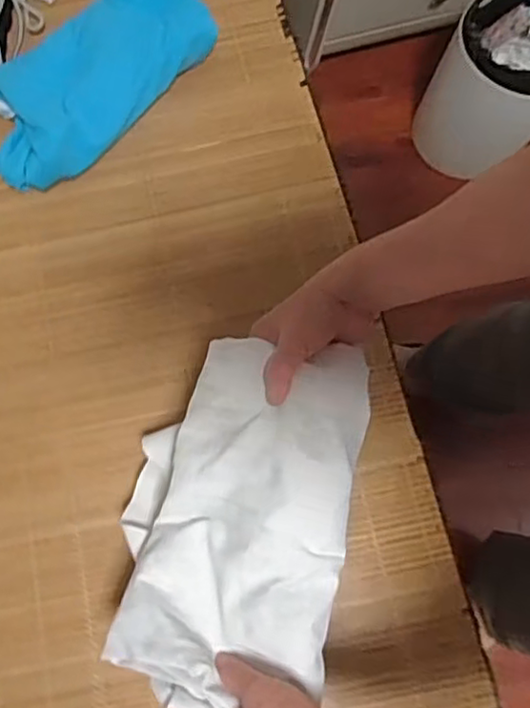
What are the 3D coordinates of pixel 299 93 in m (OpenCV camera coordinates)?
(0.038, -0.327, 0.802)

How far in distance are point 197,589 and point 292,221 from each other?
0.42 meters

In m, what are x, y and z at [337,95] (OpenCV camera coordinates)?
(0.130, -0.494, 1.238)

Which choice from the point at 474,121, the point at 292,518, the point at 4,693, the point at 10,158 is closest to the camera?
the point at 292,518

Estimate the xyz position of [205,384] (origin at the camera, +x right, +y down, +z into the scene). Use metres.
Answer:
(-0.054, 0.025, 0.547)

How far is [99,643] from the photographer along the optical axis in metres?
0.62

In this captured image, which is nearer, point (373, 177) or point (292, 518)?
point (292, 518)

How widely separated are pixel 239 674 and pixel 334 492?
152 millimetres

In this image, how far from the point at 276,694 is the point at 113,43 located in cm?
70.2

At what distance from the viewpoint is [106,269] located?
0.71 metres

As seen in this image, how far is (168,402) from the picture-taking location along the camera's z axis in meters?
0.69

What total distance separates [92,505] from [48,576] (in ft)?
0.27

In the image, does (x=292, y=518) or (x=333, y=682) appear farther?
(x=333, y=682)

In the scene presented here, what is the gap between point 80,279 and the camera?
70.9 cm

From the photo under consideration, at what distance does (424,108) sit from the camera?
1271 millimetres

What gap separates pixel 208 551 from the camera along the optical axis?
0.53 m

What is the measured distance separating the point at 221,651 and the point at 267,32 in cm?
71.5

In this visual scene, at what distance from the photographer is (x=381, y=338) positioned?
721mm

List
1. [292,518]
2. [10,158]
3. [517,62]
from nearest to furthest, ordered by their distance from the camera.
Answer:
[292,518], [10,158], [517,62]

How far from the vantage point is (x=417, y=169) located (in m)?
1.23

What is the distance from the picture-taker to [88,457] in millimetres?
664

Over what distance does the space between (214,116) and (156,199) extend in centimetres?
12.8

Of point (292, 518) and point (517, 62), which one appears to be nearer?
point (292, 518)
